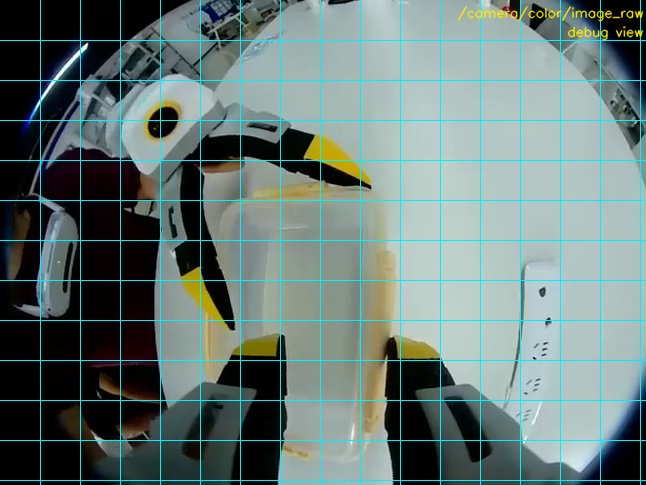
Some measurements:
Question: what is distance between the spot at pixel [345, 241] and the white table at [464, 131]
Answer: 0.202 metres

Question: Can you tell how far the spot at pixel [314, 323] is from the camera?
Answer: 0.205 metres

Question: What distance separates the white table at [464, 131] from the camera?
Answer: 0.197 metres

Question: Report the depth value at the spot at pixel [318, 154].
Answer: 0.134 metres

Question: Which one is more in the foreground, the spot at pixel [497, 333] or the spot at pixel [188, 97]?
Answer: the spot at pixel [188, 97]

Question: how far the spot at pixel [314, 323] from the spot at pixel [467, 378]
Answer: 0.169 metres

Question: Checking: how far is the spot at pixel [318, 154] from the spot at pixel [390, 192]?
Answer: 0.103 metres

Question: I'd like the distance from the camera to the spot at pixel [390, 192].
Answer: 0.211 metres

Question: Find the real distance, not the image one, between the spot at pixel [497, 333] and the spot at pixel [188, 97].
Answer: 0.337 metres

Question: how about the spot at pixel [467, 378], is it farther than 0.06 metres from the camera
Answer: yes

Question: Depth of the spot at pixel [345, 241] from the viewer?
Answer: 0.213 metres

